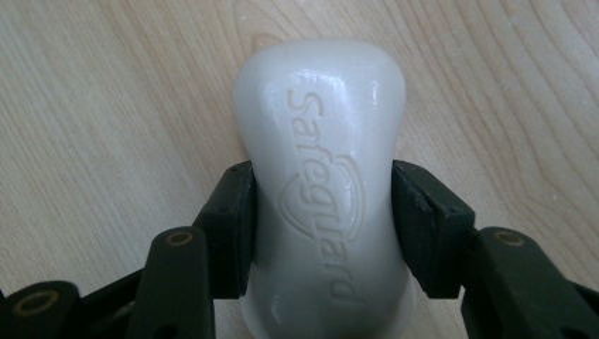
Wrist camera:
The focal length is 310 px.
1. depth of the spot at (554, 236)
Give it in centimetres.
10.8
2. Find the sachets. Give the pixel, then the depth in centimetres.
no sachets visible
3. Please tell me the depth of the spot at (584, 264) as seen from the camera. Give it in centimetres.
10.7
